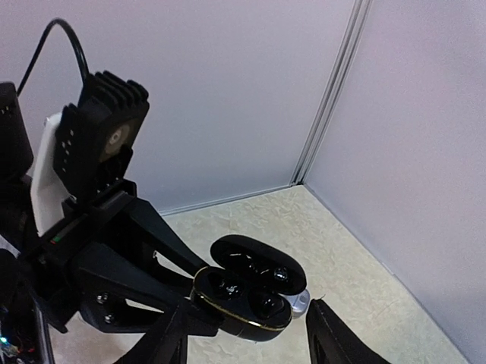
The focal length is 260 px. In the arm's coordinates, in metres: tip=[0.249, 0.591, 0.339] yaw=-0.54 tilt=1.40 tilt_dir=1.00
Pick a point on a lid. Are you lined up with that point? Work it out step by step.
Lid: at (257, 262)
Where the gripper would land, going straight down: (232, 342)
Gap right in the image ≈ 0.007 m
Gap up in the image ≈ 0.033 m
Image right, in the arm's axes = (cos(yaw), sin(yaw)) = (cos(-0.54), sin(-0.54)) = (0.858, -0.514)
Image up, in the arm's axes = (-sin(yaw), cos(yaw)) = (0.514, 0.858)
Move = gap right × image right + gap up × image up = 0.007 × (0.858, -0.514) + 0.033 × (0.514, 0.858) = (0.023, 0.025) m
Goal = tip + move = (0.249, 0.591) + (0.023, 0.025) = (0.272, 0.616) m
Length of the move = √(0.023² + 0.025²) = 0.034 m
Lined up (within 0.02 m)? 0.034 ≥ 0.02, so no
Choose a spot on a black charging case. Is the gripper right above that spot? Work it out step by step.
Black charging case: at (240, 292)
Where the gripper would land, going straight down: (232, 342)
Gap right in the image ≈ 0.001 m
Gap up in the image ≈ 0.020 m
Image right, in the arm's axes = (cos(yaw), sin(yaw)) = (cos(-0.54), sin(-0.54)) = (0.858, -0.514)
Image up, in the arm's axes = (-sin(yaw), cos(yaw)) = (0.514, 0.858)
Move = gap right × image right + gap up × image up = 0.001 × (0.858, -0.514) + 0.020 × (0.514, 0.858) = (0.011, 0.017) m
Goal = tip + move = (0.249, 0.591) + (0.011, 0.017) = (0.260, 0.608) m
Length of the move = √(0.011² + 0.017²) = 0.02025 m
Lined up (within 0.02 m)? 0.02025 ≥ 0.02, so no
